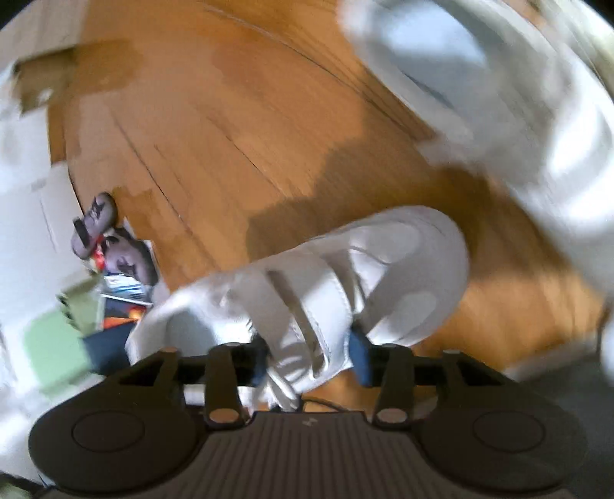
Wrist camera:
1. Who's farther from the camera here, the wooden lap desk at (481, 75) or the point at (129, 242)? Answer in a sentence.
This photo doesn't show any wooden lap desk.
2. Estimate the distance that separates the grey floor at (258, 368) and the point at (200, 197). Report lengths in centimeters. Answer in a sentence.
There isn't a grey floor in this view.
3. wooden plank floor visible?
yes
